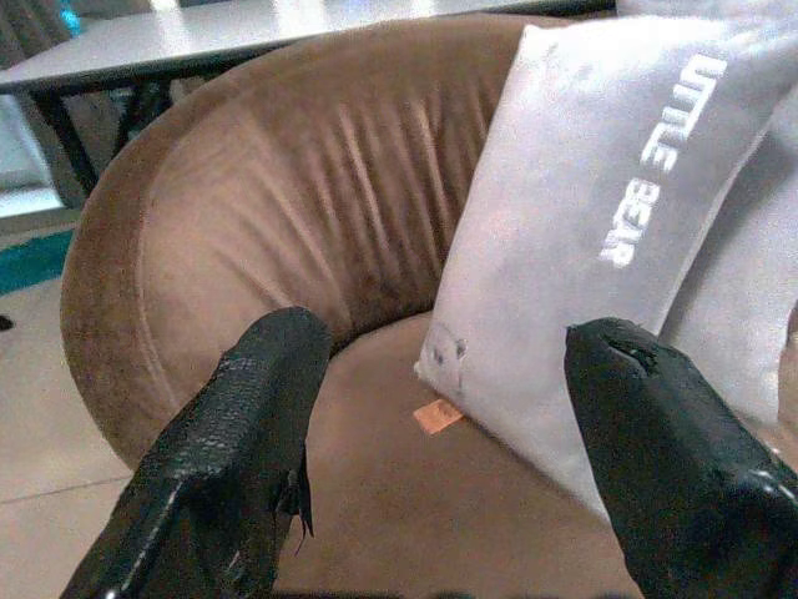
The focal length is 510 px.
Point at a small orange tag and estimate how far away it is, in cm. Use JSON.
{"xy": [437, 416], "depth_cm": 57.7}
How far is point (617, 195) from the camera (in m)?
0.40
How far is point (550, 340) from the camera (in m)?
0.44
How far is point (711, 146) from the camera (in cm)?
37.7
